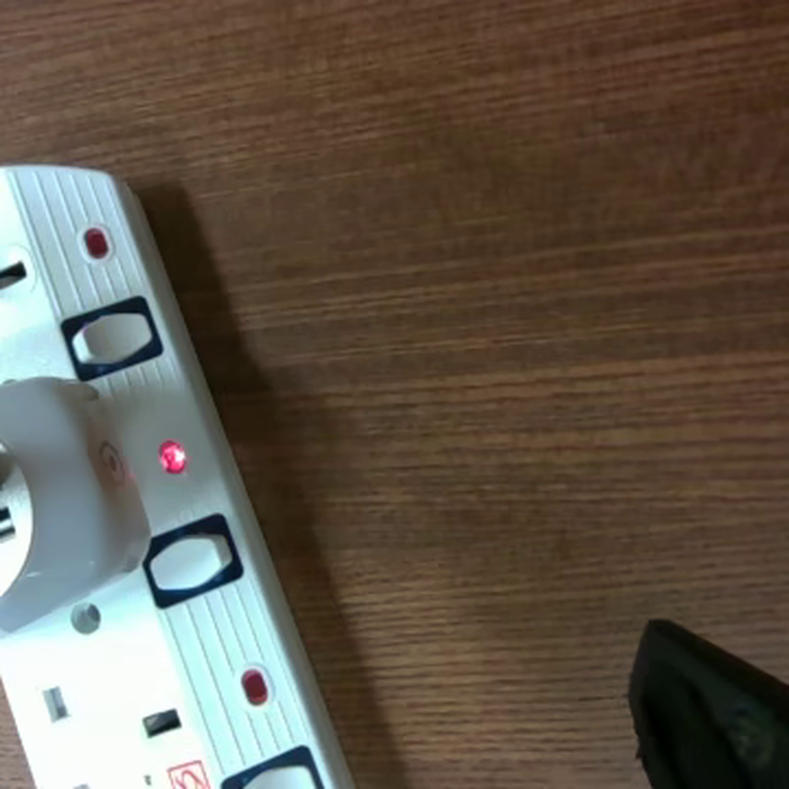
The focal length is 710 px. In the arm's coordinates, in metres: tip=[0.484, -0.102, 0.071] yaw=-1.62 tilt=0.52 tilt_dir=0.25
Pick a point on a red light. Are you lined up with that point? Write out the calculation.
Red light: at (172, 459)
Where the gripper would land: (345, 556)
Gap right in the picture ≈ -0.038 m
Gap up in the picture ≈ 0.023 m
Picture right, in the arm's axes = (cos(yaw), sin(yaw)) = (cos(-1.62), sin(-1.62)) = (-0.049, -0.999)
Picture up, in the arm's axes = (-sin(yaw), cos(yaw)) = (0.999, -0.049)
Move = gap right × picture right + gap up × picture up = -0.038 × (-0.049, -0.999) + 0.023 × (0.999, -0.049) = (0.025, 0.037) m
Goal = tip + move = (0.484, -0.102) + (0.025, 0.037) = (0.509, -0.065) m
Distance to move = √(0.025² + 0.037²) = 0.045 m
Lined up (within 0.02 m)? 0.045 ≥ 0.02, so no
